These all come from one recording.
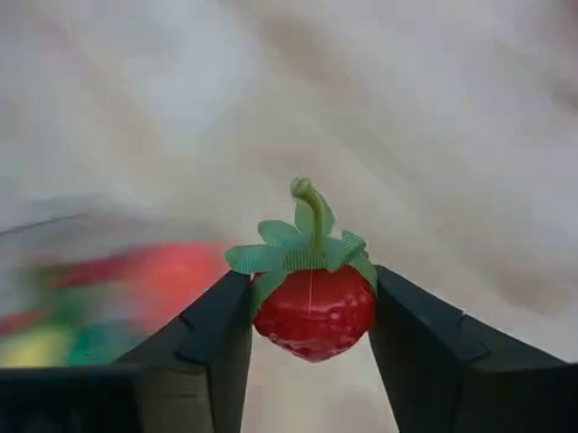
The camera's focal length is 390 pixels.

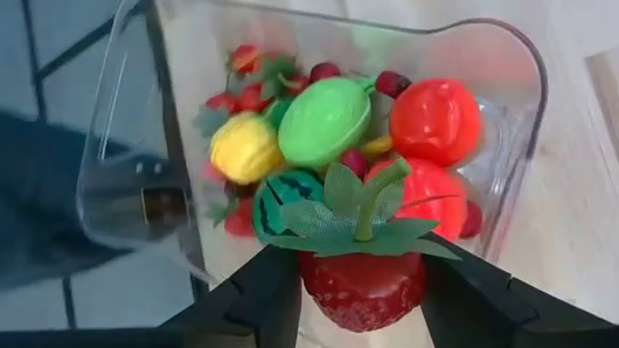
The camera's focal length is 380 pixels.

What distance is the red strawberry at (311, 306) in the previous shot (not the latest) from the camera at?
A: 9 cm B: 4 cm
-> A
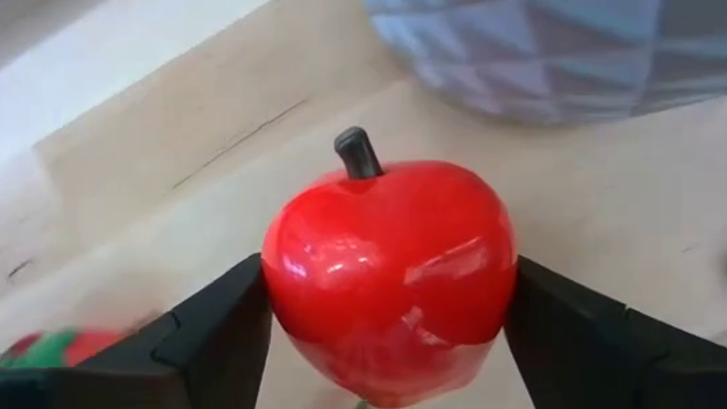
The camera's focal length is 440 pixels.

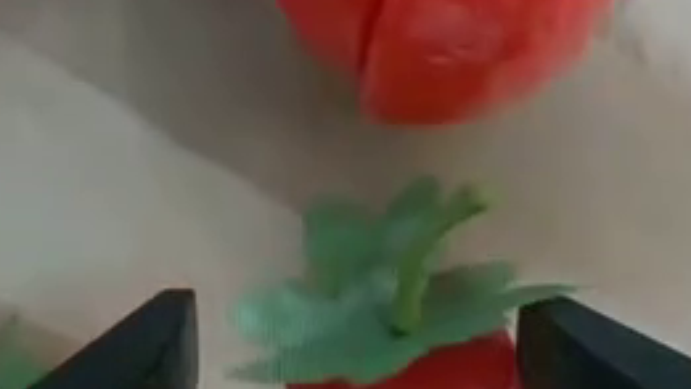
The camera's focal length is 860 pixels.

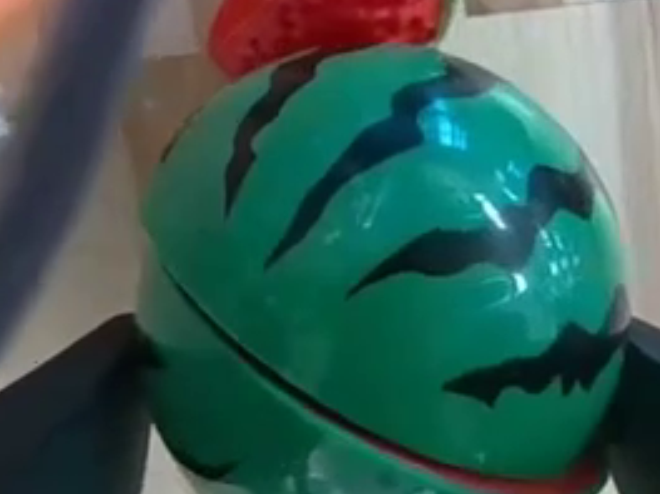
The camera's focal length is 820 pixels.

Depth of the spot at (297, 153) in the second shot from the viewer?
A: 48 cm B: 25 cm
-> B
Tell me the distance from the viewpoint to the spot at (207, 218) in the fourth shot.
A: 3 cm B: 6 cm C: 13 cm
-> C
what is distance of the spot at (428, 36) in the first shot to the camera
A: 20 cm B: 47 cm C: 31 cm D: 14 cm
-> A
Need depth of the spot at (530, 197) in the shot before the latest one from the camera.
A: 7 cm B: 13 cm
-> B
